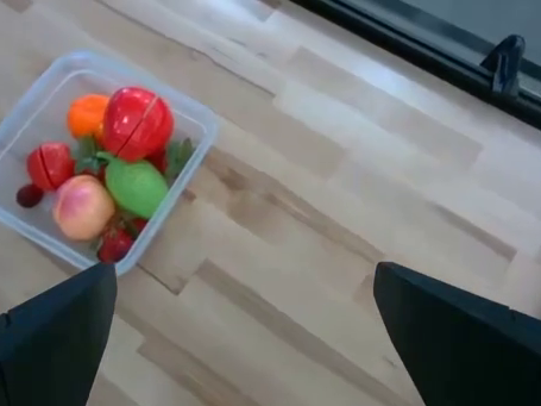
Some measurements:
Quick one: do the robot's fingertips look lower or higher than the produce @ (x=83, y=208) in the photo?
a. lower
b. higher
a. lower

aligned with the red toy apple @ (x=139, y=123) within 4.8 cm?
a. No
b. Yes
a. No

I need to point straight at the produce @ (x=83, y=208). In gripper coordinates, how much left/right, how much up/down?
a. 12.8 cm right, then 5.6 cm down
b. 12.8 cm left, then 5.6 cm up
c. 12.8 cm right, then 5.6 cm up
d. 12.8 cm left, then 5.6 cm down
d. 12.8 cm left, then 5.6 cm down

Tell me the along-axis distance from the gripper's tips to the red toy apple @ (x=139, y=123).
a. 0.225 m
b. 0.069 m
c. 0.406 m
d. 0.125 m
a. 0.225 m

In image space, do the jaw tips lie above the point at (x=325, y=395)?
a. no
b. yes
b. yes

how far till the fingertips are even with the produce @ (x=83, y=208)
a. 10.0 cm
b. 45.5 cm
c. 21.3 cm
c. 21.3 cm

